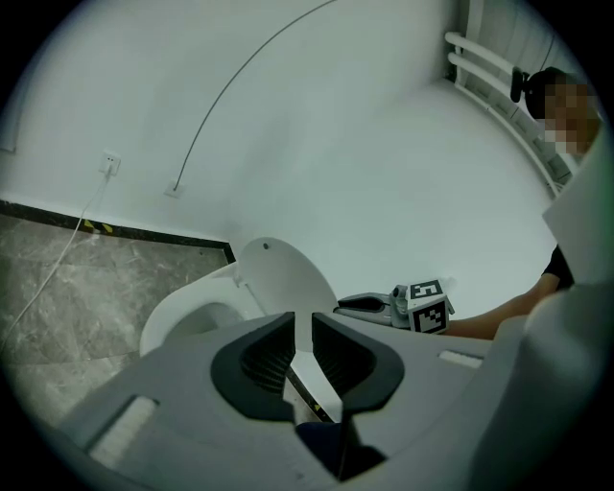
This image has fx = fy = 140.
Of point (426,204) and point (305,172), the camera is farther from point (305,172).
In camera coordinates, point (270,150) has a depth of 726 mm.
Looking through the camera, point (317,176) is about 914 mm away.
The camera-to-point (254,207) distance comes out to 1049 mm.
